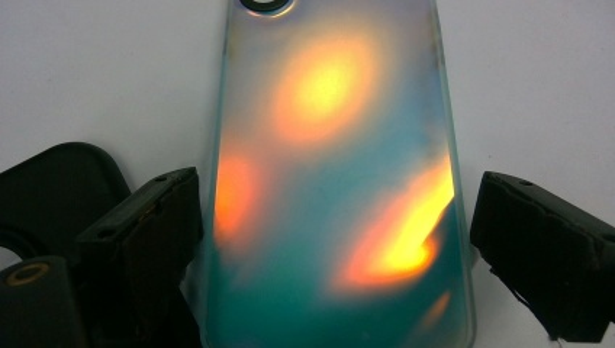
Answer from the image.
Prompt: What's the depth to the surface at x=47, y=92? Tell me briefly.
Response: 10.8 centimetres.

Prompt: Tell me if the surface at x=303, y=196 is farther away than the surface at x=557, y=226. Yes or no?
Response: Yes

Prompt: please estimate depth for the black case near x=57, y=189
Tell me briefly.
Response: Estimated at 8.9 centimetres.

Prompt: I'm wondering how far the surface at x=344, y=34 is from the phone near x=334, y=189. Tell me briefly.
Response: approx 6.0 centimetres

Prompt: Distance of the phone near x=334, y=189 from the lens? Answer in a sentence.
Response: It's 10.1 centimetres away.

